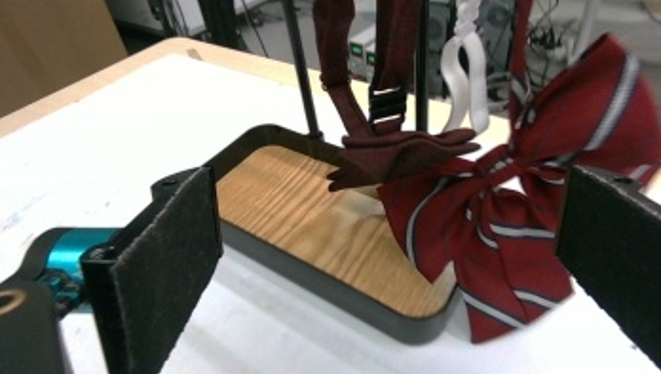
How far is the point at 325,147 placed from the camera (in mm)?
315

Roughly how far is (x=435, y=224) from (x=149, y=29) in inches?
87.22

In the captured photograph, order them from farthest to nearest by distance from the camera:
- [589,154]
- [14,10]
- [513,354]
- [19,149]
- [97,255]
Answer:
[14,10], [19,149], [513,354], [589,154], [97,255]

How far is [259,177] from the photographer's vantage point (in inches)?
12.59

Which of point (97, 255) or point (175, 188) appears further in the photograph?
point (175, 188)

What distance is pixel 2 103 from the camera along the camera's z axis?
1.565m

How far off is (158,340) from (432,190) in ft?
0.462

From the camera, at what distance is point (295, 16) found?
25.0cm

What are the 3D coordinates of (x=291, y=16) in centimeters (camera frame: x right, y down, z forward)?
(-2.4, -10.5, 24.9)

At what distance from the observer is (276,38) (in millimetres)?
2061

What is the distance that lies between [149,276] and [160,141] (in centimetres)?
34.9

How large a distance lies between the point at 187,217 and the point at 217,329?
0.179 m

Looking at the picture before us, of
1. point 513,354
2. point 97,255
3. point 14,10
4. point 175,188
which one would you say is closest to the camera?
point 97,255

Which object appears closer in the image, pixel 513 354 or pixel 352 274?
pixel 513 354

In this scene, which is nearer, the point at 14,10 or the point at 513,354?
the point at 513,354

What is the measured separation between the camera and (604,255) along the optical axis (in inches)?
3.29

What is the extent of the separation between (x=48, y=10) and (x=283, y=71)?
1553mm

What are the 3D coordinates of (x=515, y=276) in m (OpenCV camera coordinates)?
(0.089, 0.043, 0.197)

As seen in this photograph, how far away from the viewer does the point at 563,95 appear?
0.542 ft

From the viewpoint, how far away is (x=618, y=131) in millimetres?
161

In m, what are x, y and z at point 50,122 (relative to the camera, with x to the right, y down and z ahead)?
(-0.294, -0.068, 0.439)

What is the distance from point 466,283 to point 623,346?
0.090 m

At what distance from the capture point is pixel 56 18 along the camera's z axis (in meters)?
1.570
